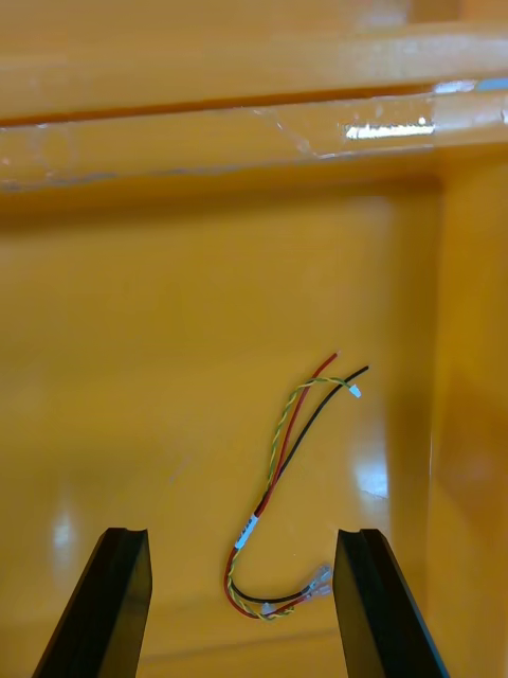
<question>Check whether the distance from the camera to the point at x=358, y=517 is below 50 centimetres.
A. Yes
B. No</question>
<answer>A. Yes</answer>
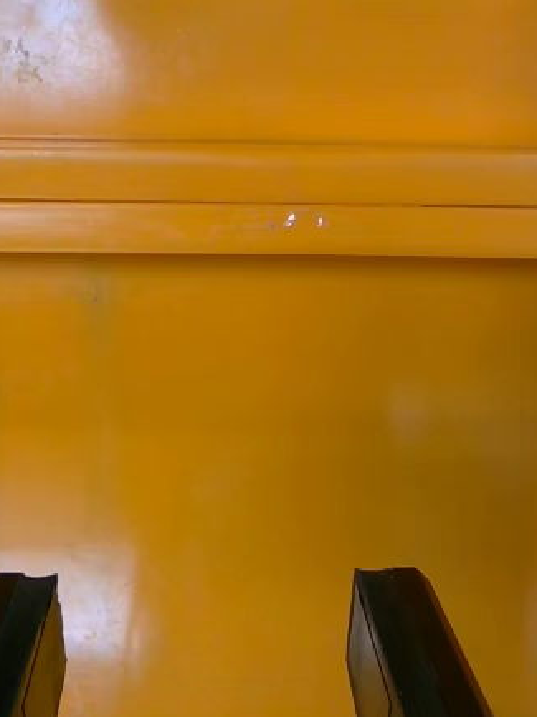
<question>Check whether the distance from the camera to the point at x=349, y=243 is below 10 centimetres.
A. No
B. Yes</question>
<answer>A. No</answer>
